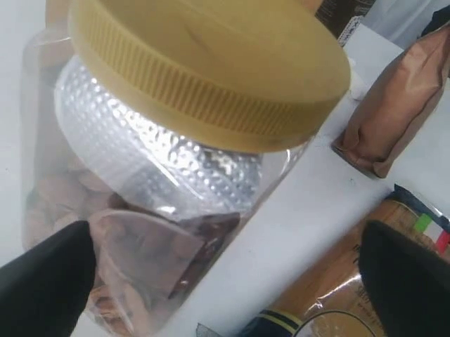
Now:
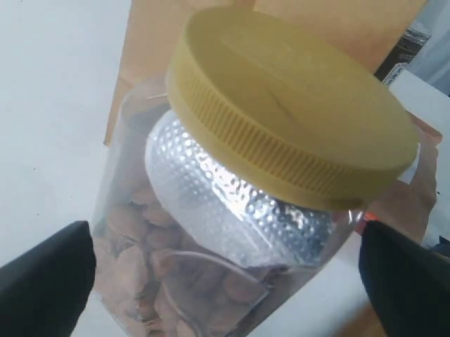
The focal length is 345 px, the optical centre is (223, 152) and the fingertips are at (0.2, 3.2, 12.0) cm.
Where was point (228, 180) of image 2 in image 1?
[145, 127]
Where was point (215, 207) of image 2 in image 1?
[135, 158]
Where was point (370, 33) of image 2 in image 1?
out of view
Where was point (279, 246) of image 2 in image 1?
[207, 195]
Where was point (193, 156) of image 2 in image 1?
[104, 103]
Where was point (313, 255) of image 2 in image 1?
[244, 201]
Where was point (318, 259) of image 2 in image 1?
[249, 204]
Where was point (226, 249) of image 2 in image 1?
[154, 204]
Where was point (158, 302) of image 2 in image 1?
[102, 269]
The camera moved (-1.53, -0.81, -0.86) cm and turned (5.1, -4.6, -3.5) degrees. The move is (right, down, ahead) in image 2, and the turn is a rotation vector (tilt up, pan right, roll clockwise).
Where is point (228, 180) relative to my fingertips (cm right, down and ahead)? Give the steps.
Same point in image 1: (145, 127)
Lens distortion: small
With the camera's turn undone = (145, 127) rotated by (-5.1, 4.6, 3.5) degrees = (175, 154)
Shift in x = 175 - 228 = -53 px
Pixels from centre = 175 - 223 = -48 px
Depth = (focal length · move right - pixels from centre · move ahead) / shift = (345 · (-1.53) - (-48) · (-0.86)) / (-53) = (-527.85 - 41.28) / (-53) = -569.13 / (-53) = 10.7 cm
Right of the camera = (x - centre x) · depth / focal length = (228 - 223) · 10.7 / 345 = 0.2 cm
Down from the camera = (y - centre y) · depth / focal length = (180 - 152) · 10.7 / 345 = 0.9 cm
From the fingertips = (right, down, depth) - fingertips = (0.2, 0.9, 10.7) - (0.2, 3.2, 12.0) = (0.0, -2.3, -1.3) cm
Would closing now pinch that exact spot? no
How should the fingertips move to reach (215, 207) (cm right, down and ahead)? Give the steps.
Same point in image 1: (135, 158)
Lens distortion: small
With the camera's turn undone = (135, 158) rotated by (-5.1, 4.6, 3.5) degrees = (162, 184)
Shift in x = 162 - 215 = -53 px
Pixels from centre = 162 - 223 = -61 px
Depth = (focal length · move right - pixels from centre · move ahead) / shift = (345 · (-1.53) - (-61) · (-0.86)) / (-53) = (-527.85 - 52.46) / (-53) = -580.31 / (-53) = 10.9 cm
Right of the camera = (x - centre x) · depth / focal length = (215 - 223) · 10.9 / 345 = -0.3 cm
Down from the camera = (y - centre y) · depth / focal length = (207 - 152) · 10.9 / 345 = 1.7 cm
From the fingertips = (right, down, depth) - fingertips = (-0.3, 1.7, 10.9) - (0.2, 3.2, 12.0) = (-0.5, -1.5, -1.1) cm
Would closing now pinch that exact spot? maybe
